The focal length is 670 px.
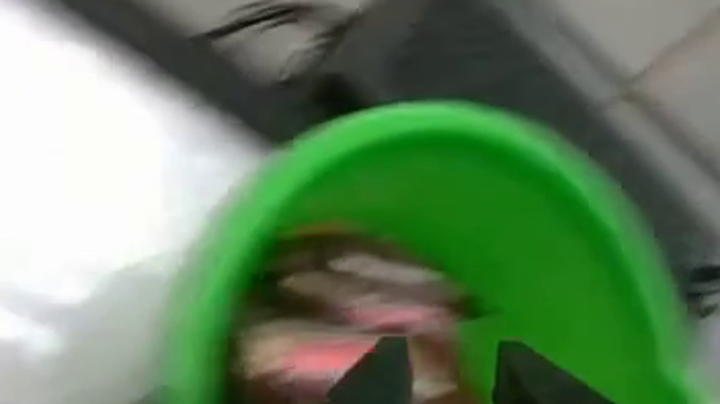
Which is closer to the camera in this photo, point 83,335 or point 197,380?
point 197,380

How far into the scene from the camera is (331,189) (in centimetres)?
20.2

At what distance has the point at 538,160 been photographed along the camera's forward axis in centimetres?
20.2

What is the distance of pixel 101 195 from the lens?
265 millimetres

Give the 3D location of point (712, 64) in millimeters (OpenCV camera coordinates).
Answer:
(1069, -415, 1993)

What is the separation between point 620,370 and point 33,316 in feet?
0.681

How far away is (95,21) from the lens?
0.276 meters

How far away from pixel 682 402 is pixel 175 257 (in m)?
0.195

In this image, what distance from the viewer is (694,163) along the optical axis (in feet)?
5.982

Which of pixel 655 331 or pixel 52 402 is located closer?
pixel 655 331

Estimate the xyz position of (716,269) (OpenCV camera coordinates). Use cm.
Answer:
(48.4, 9.1, 87.4)

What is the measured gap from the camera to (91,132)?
269 millimetres

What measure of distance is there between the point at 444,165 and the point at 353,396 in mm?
132

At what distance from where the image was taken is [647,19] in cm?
187.7

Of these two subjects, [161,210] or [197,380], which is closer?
[197,380]

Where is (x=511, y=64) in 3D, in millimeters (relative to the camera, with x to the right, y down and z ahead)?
(176, -158, 776)

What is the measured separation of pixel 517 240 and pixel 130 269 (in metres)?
0.149

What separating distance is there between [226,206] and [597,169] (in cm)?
62.4

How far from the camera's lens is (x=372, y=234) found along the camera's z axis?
232 millimetres

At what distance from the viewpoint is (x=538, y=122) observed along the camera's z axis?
773mm

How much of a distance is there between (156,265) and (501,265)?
0.445 ft

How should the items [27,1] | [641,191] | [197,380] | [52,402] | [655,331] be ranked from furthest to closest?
[641,191] > [27,1] > [52,402] > [655,331] > [197,380]

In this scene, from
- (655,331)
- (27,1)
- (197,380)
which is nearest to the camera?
(197,380)
